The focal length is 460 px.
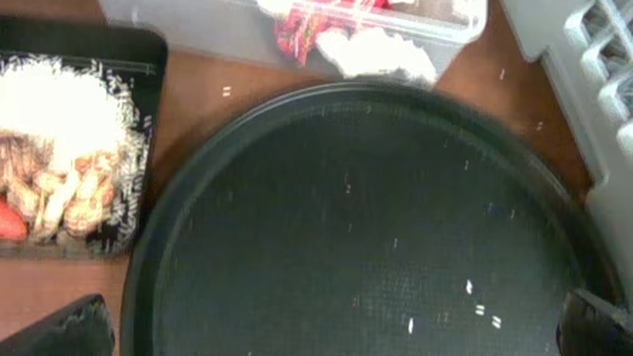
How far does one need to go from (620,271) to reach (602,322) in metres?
0.357

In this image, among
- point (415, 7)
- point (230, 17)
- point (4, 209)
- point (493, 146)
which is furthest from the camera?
point (415, 7)

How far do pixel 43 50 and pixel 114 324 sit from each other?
22.6 cm

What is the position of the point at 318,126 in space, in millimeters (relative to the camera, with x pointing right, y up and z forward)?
(2, 44, 390)

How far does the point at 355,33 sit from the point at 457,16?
96mm

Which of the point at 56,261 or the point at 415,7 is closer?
the point at 56,261

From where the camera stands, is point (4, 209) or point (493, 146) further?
point (493, 146)

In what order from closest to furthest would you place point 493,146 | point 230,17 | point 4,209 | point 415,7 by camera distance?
point 4,209
point 230,17
point 493,146
point 415,7

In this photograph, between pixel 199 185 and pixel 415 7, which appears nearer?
pixel 199 185

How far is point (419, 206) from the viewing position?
374mm

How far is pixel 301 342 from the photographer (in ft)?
1.047

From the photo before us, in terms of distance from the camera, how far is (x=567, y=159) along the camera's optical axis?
0.416 metres

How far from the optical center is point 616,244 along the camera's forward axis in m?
0.371

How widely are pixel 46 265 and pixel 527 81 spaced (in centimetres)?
44.3

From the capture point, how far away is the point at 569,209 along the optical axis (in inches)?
14.96

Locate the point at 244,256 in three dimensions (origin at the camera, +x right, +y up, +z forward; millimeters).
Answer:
(-51, -56, 337)

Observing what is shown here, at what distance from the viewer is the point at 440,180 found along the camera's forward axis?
15.20 inches

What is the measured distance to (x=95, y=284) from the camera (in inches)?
12.50

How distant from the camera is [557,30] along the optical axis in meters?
0.415

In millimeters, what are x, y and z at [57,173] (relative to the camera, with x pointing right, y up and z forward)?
(-179, 3, 326)

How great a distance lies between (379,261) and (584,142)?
0.225 m

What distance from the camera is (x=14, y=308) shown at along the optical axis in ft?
1.000

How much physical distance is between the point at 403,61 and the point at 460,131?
85mm
